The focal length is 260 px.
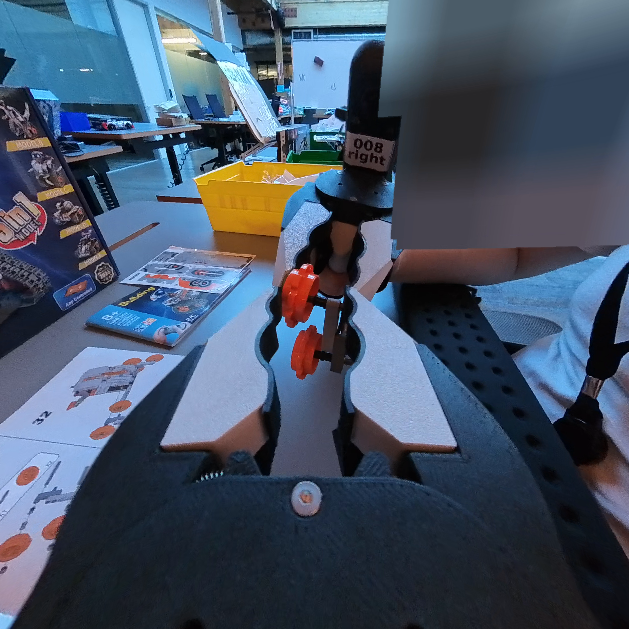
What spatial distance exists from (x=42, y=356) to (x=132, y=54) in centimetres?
693.2

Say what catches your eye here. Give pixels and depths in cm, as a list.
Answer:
- closed blue booklet (153, 316): 32.6 cm
- grey table (177, 221): 60.3 cm
- sticker sheet (190, 265): 43.4 cm
- wheel assembly (332, 335): 16.4 cm
- yellow bin (238, 204): 50.5 cm

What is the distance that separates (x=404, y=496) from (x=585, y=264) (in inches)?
109.22

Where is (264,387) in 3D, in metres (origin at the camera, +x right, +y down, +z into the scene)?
(-0.015, 0.021, 0.078)

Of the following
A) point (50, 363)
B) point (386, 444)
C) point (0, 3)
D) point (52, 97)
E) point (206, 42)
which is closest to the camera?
point (386, 444)

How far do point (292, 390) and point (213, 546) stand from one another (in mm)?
206

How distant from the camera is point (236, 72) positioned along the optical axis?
1119mm

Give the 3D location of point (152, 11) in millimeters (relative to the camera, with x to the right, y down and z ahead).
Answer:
(-2970, -5546, 4838)

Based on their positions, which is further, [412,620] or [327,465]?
[327,465]

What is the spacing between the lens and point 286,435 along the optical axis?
214mm

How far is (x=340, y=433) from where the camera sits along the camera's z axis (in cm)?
21.1

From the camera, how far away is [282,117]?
4.641m

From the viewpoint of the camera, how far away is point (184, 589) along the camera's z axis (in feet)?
0.132

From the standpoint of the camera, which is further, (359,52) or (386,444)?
(359,52)

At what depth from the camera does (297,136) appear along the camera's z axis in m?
1.220

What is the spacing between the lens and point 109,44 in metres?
4.220

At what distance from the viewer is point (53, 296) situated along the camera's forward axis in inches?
12.38
